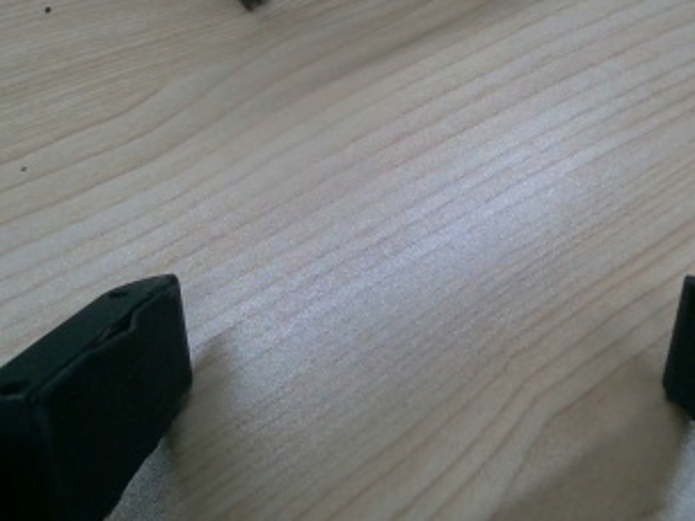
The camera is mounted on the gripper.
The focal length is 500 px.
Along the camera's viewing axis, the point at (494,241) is 10.9cm out.
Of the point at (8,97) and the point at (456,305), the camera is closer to the point at (456,305).
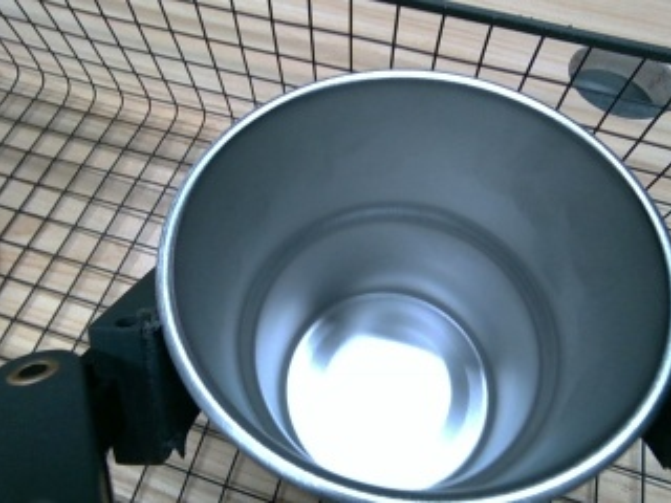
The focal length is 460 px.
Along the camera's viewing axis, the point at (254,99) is 20.2cm out.
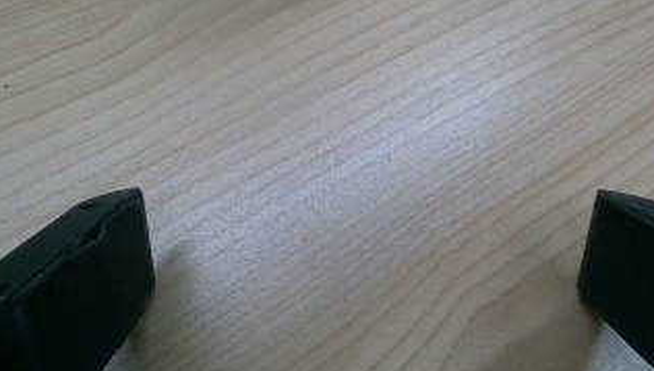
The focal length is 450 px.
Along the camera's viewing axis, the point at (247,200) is 10.6cm out.
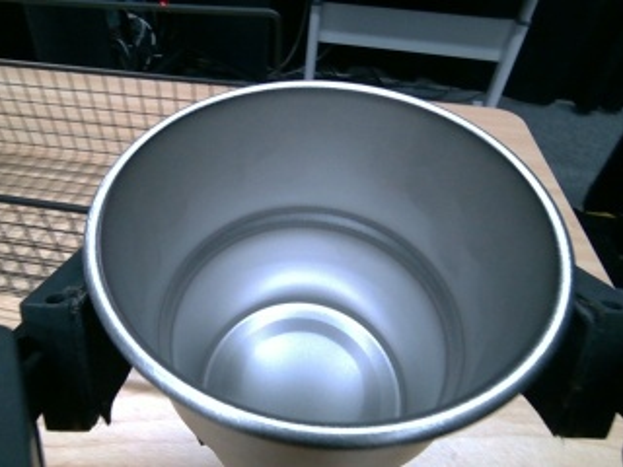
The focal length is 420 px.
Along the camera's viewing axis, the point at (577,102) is 194.9cm out.
